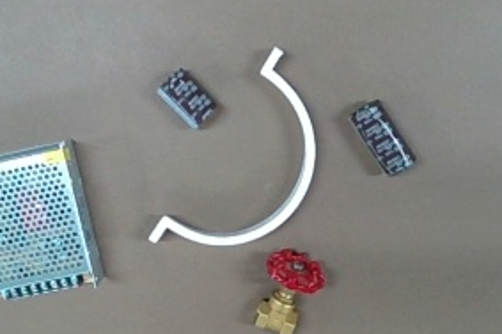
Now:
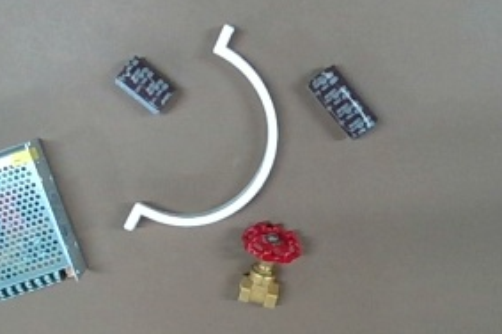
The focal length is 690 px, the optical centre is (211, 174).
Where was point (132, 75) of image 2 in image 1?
[175, 87]
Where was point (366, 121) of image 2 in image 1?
[405, 160]
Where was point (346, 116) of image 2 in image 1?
[385, 152]
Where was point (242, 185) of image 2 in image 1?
[271, 210]
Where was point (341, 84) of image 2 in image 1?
[384, 120]
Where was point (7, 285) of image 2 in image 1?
[23, 284]
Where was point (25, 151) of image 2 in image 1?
[59, 151]
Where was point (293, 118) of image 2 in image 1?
[331, 148]
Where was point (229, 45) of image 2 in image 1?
[276, 68]
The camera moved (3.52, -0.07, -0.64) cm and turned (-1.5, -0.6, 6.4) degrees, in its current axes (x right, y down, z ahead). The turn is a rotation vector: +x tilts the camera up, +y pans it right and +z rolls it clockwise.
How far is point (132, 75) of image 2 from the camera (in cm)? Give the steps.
Match in image 1: (175, 87)
Lens distortion: small
With the camera's turn undone = (175, 87) rotated by (1.5, 0.6, -6.4) degrees = (172, 73)
Disparity in x = 172 - 132 = 40 px
Pixels from centre = 172 - 211 = -39 px
Depth = (focal length * move right - pixels from centre * move ahead) / disparity = (690 * 3.52 - (-39) * (-0.64)) / 40 = (2428.8 - 24.96) / 40 = 2403.84 / 40 = 60.1 cm
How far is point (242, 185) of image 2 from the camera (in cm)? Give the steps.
Match in image 1: (271, 210)
Lens distortion: small
With the camera's turn undone = (271, 210) rotated by (1.5, 0.6, -6.4) degrees = (281, 185)
Disparity in x = 281 - 242 = 39 px
Pixels from centre = 281 - 211 = 70 px
Depth = (focal length * move right - pixels from centre * move ahead) / disparity = (690 * 3.52 - 70 * (-0.64)) / 39 = (2428.8 - (-44.8)) / 39 = 2473.6 / 39 = 63.4 cm
